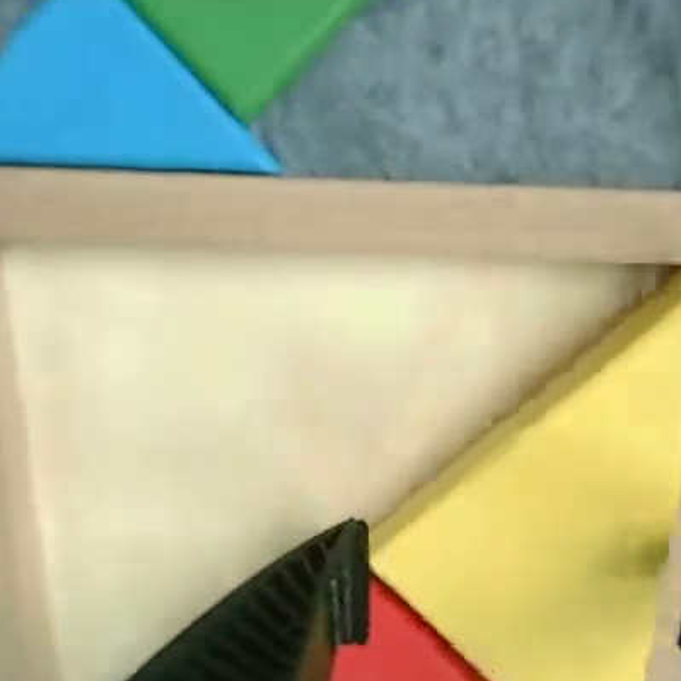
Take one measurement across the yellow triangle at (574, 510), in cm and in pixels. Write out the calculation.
Real size: about 4.1 cm
Opposite edges: (433, 481), (676, 531)
Size in the image = sqrt((676 - 433)^2 + (531 - 481)^2) = 248 px
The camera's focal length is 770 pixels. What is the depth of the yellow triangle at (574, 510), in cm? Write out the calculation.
Distance = focal length * real size / size in the image = 770 * 4.1 / 248 = 12.7 cm
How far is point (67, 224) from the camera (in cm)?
10.6
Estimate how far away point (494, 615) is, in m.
0.13
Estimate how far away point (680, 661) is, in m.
0.13
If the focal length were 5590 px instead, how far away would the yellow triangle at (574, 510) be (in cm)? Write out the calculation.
Distance = focal length * real size / size in the image = 5590 * 4.1 / 248 = 92.4 cm
